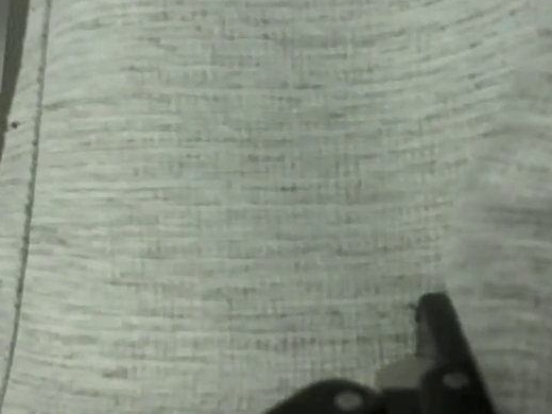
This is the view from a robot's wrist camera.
<question>Is the camera closer to the spot at x=425, y=337 than to the spot at x=381, y=398? (Y/N)</question>
<answer>N</answer>
<question>Checking: how far is the spot at x=498, y=281 from my camera right now in centimeters?</question>
<answer>13.3 cm</answer>
<question>nearer the camera? the spot at x=544, y=404 or the spot at x=409, y=333</question>
<answer>the spot at x=544, y=404</answer>
